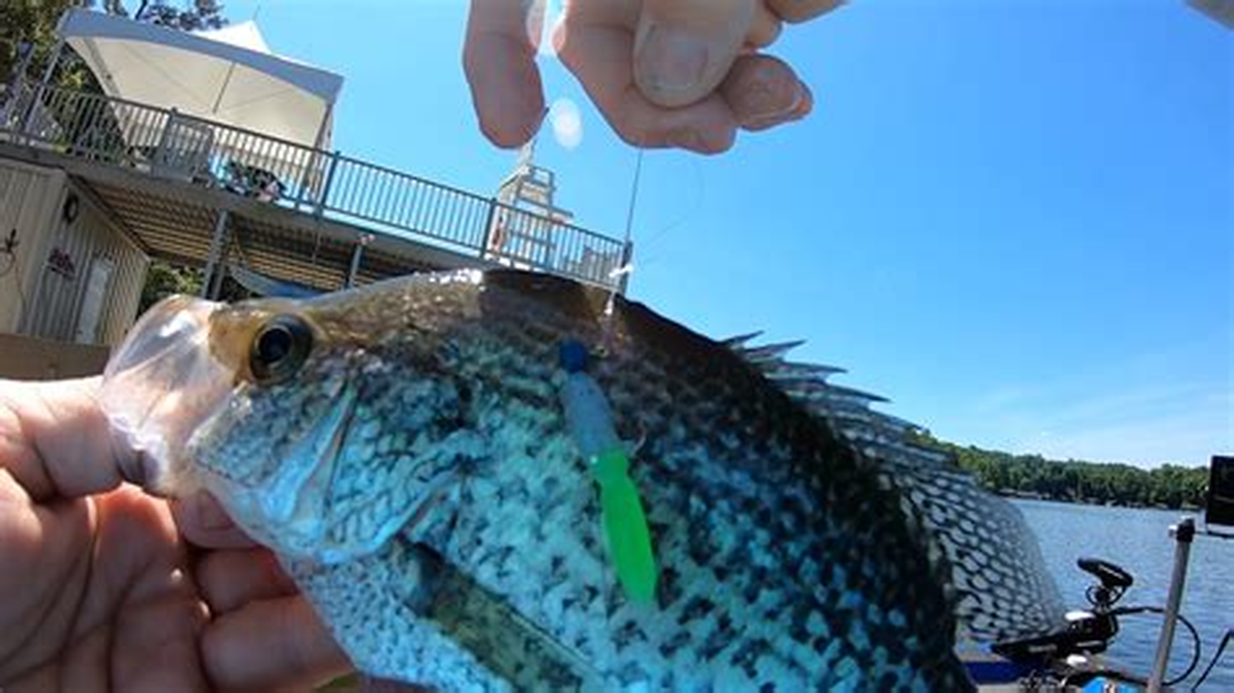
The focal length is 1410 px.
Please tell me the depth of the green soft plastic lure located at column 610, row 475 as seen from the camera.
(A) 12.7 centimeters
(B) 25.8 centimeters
B

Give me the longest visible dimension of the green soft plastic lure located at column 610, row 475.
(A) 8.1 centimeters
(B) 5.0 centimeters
B

